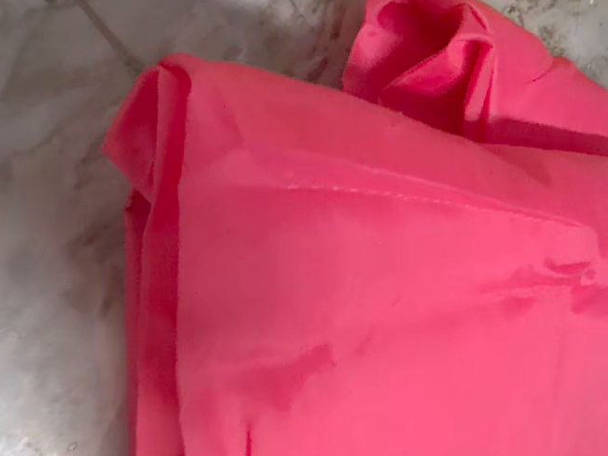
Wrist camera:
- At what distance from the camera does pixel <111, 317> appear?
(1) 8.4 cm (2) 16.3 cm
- 2
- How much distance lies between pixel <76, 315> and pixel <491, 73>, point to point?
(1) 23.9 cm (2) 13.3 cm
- 2
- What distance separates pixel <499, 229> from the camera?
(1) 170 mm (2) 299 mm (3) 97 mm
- 1
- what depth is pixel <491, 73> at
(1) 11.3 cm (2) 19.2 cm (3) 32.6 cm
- 2
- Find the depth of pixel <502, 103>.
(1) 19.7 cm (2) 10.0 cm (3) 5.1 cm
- 1
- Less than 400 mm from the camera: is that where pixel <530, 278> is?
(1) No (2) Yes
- 2
